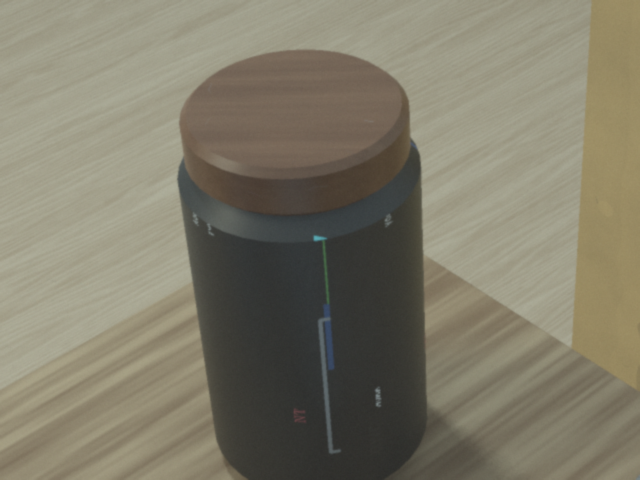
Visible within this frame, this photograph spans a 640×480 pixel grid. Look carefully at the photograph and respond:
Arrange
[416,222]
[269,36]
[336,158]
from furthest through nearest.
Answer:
[269,36] → [416,222] → [336,158]

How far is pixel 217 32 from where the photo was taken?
2.50 meters

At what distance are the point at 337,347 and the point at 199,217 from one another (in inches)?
2.05

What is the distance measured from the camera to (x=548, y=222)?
79.99 inches

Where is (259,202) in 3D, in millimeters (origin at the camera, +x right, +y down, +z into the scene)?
(-15, -9, 374)

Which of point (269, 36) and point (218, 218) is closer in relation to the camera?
point (218, 218)

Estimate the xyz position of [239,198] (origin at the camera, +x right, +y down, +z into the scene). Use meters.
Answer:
(-0.020, -0.011, 0.376)

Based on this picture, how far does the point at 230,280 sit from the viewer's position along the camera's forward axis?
393mm

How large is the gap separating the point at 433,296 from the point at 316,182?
153mm

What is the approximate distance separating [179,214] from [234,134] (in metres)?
1.73

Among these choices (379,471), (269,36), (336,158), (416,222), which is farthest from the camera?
(269,36)

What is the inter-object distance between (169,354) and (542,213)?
1593mm

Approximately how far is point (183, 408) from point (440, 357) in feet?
0.28

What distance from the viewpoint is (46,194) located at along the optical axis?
7.078 ft

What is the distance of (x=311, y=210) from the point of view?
37.5 centimetres

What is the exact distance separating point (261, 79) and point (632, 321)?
36.0 centimetres

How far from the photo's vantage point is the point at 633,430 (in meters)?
0.46

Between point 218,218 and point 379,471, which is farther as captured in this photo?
point 379,471

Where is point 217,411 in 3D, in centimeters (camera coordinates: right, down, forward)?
(-3.0, 5.1, 43.9)

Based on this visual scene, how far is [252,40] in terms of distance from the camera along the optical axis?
2.47m

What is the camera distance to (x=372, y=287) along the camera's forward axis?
1.292 ft

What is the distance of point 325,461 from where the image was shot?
427mm

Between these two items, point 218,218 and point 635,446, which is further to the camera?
point 635,446
